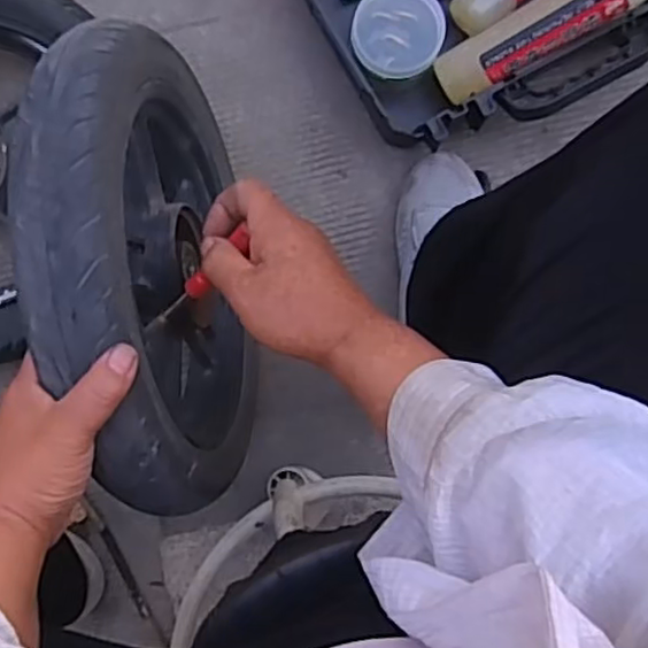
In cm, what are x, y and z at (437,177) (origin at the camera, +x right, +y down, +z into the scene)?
(10.9, -14.1, 73.4)

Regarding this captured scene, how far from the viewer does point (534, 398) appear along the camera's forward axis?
13.13 inches

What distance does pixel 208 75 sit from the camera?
29.72 inches

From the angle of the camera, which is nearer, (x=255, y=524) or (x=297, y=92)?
(x=255, y=524)

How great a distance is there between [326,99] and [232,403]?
12.91 inches

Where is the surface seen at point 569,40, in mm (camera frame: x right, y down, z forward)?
(220, -255, 686)

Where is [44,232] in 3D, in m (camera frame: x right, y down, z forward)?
(-0.147, -0.048, 0.395)

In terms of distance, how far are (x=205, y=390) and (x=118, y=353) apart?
0.782 ft

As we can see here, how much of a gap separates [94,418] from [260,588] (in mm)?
210

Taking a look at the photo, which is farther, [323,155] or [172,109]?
[323,155]

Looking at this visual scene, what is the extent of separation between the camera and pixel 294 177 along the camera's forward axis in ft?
2.50

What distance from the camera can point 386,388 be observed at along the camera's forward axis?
14.94 inches

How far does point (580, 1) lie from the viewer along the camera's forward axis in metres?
0.66

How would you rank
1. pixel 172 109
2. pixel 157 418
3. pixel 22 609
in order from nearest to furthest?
1. pixel 22 609
2. pixel 157 418
3. pixel 172 109

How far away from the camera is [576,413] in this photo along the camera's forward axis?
33.0 centimetres

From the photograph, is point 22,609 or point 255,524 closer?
point 22,609

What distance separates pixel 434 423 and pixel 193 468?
0.19m

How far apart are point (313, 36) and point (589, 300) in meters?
0.49

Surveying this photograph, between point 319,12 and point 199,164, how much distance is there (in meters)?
0.23

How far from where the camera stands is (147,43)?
514 millimetres

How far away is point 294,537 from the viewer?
58.2 centimetres

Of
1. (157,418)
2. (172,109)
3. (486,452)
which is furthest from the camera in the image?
(172,109)

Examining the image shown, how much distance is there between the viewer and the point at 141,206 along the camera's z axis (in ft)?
1.78
